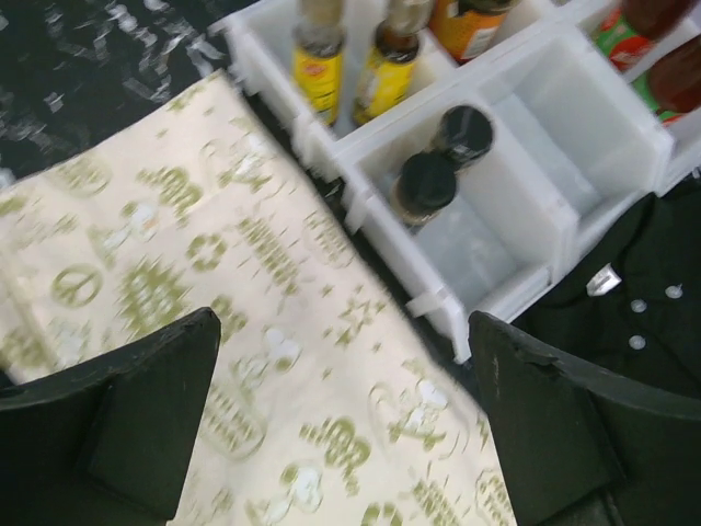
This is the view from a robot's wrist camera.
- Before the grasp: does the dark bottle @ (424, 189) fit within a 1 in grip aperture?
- No.
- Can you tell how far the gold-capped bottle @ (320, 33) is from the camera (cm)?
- 27.8 cm or so.
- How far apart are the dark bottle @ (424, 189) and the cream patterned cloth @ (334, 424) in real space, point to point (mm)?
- ~173 mm
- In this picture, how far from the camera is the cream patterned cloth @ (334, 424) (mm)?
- Estimated at 297 mm.
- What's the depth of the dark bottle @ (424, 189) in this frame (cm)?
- It's about 28.1 cm away.
